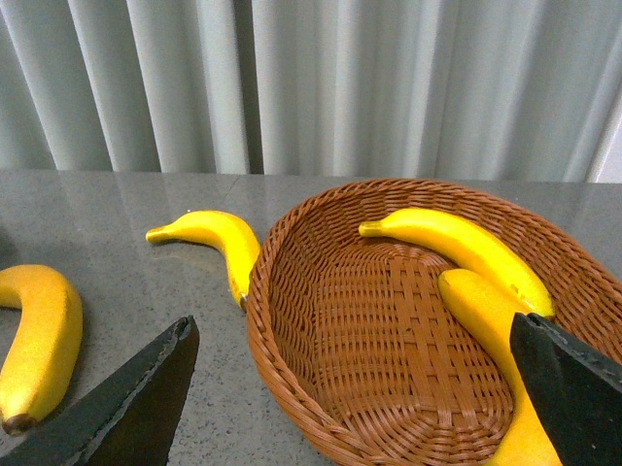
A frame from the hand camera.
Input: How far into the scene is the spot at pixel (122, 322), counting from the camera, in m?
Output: 0.331 m
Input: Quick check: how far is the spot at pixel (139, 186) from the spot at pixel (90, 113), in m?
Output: 0.176 m
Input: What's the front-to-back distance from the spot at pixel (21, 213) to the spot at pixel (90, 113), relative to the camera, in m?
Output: 0.129 m
